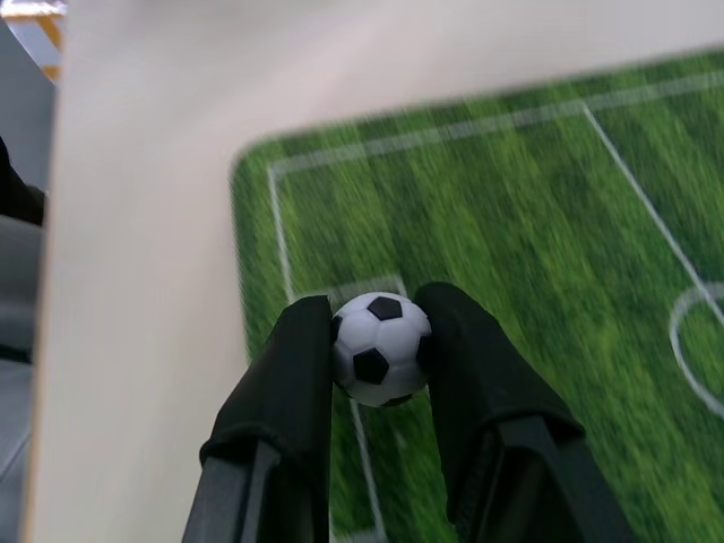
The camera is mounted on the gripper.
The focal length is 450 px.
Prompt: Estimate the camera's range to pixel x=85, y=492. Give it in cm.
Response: about 10.7 centimetres

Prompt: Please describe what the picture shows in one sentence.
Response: Two black gripper fingers hold a miniature black-and-white soccer ball above a green mat printed with white football pitch markings, which lies on a pale tabletop.

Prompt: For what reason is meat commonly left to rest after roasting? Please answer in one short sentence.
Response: Resting allows the juices to redistribute so that the meat remains moist when carved.

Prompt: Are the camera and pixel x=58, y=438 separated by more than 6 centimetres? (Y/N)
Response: Y

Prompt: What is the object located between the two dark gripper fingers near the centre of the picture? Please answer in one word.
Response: Ball

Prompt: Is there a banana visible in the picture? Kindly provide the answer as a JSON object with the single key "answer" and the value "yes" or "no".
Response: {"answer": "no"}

